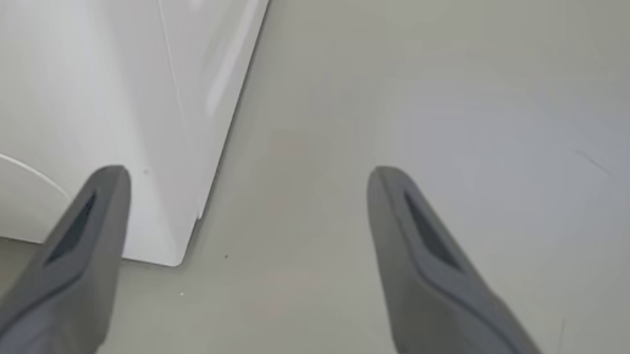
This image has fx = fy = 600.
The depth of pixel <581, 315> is 40.7 centimetres.
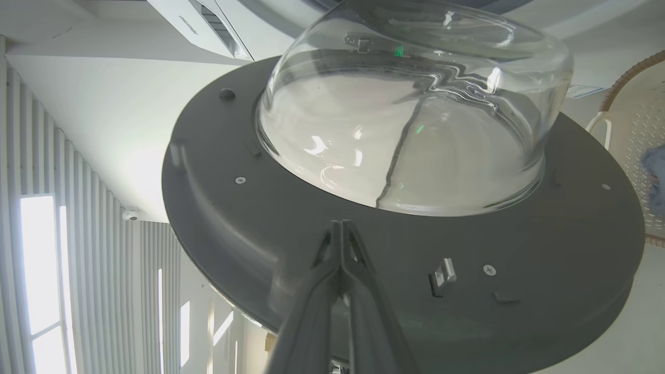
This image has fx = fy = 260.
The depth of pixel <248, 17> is 35.9 centimetres.
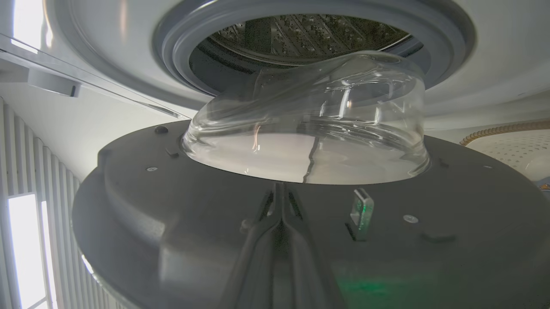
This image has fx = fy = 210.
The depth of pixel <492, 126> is 36.4 centimetres.
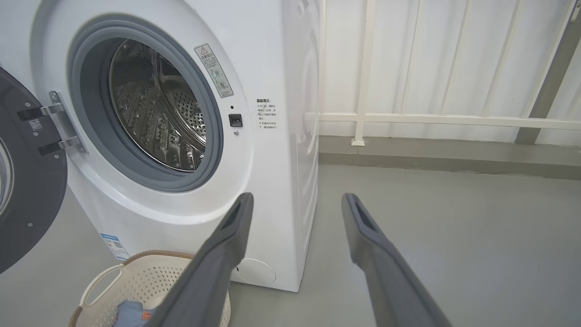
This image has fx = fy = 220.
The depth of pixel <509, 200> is 83.0 centimetres.
